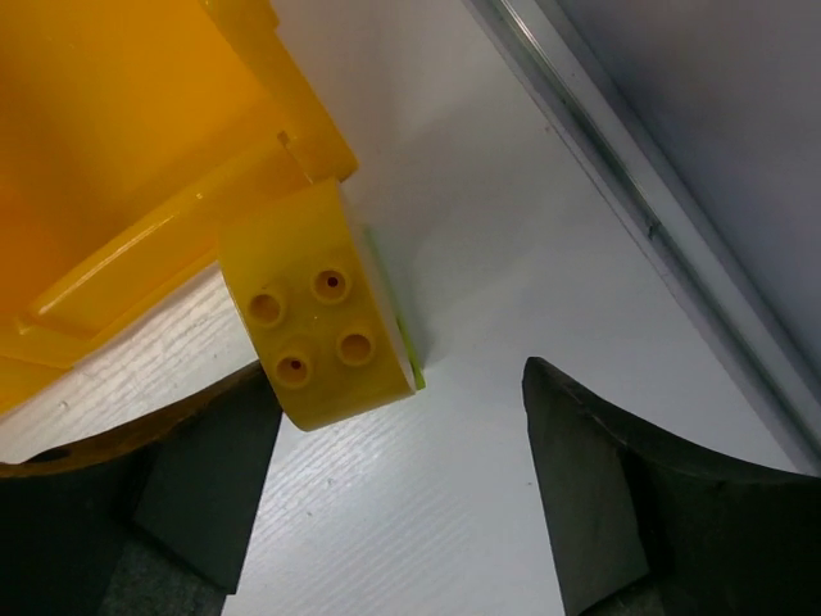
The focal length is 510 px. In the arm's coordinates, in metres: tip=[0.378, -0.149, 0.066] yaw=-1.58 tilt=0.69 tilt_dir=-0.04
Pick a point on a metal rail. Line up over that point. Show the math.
Metal rail: pixel (616, 168)
Spot straight below the gripper: (402, 368)
Gap right in the picture: about 0.080 m
Gap up in the picture: about 0.062 m
Picture right, in the arm's axes = (cos(yaw), sin(yaw)) = (cos(-1.58), sin(-1.58)) = (-0.009, -1.000)
Picture up, in the arm's axes = (-sin(yaw), cos(yaw)) = (1.000, -0.009)
Move = gap right * picture right + gap up * picture up = 0.080 * (-0.009, -1.000) + 0.062 * (1.000, -0.009) = (0.061, -0.081) m
New position = tip + move = (0.378, -0.149) + (0.061, -0.081) = (0.439, -0.230) m
Length of the move = sqrt(0.061^2 + (-0.081)^2) = 0.101 m
Lined up to begin with (within 0.02 m)? 0.101 >= 0.02, so no
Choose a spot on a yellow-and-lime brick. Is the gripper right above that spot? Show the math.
Yellow-and-lime brick: pixel (327, 339)
Spot straight below the gripper: (402, 368)
Gap right in the picture: about -0.016 m
Gap up in the picture: about 0.017 m
Picture right, in the arm's axes = (cos(yaw), sin(yaw)) = (cos(-1.58), sin(-1.58)) = (-0.009, -1.000)
Picture up, in the arm's axes = (-sin(yaw), cos(yaw)) = (1.000, -0.009)
Move = gap right * picture right + gap up * picture up = -0.016 * (-0.009, -1.000) + 0.017 * (1.000, -0.009) = (0.017, 0.016) m
New position = tip + move = (0.378, -0.149) + (0.017, 0.016) = (0.395, -0.133) m
Length of the move = sqrt(0.017^2 + 0.016^2) = 0.023 m
Lined up (within 0.02 m)? 0.023 >= 0.02, so no
